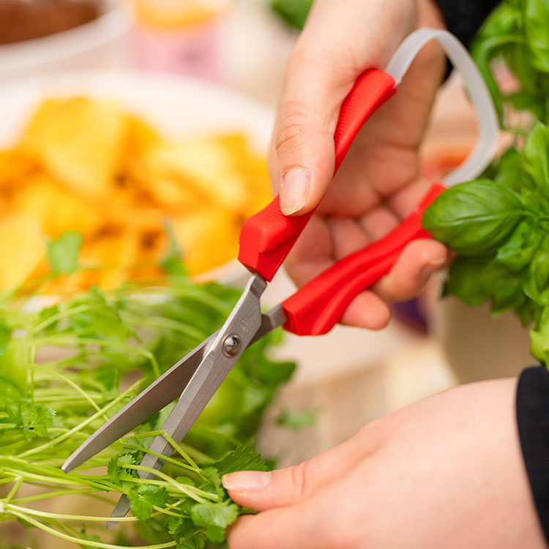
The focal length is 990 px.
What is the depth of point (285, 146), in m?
0.350
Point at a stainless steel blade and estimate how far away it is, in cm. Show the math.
Location: (211, 373)
Endpoints: (108, 525), (264, 281)
Apparent size = √((264 − 108)² + (525 − 281)²) = 290 px
Physical size ≈ 9.6 cm
Distance from the camera = focal length × physical size / apparent size = 990 × 9.6 / 290 = 32.8 cm
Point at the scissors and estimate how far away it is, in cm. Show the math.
Location: (271, 255)
Endpoints: (110, 526), (472, 61)
Apparent size = √((472 − 110)² + (526 − 61)²) = 589 px
Physical size ≈ 20.6 cm
Distance from the camera = focal length × physical size / apparent size = 990 × 20.6 / 589 = 34.6 cm
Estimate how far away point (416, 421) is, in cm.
29.5
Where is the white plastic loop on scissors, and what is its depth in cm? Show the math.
Location: (473, 89)
Endpoints: (421, 29), (489, 162)
Apparent size = √((489 − 421)² + (162 − 29)²) = 149 px
Physical size ≈ 6.0 cm
Distance from the camera = focal length × physical size / apparent size = 990 × 6.0 / 149 = 39.9 cm
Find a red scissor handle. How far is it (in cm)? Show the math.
Location: (287, 230)
Endpoints: (249, 269), (385, 73)
Apparent size = √((385 − 249)² + (269 − 73)²) = 239 px
Physical size ≈ 8.1 cm
Distance from the camera = focal length × physical size / apparent size = 990 × 8.1 / 239 = 33.6 cm
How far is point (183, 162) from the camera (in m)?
0.563
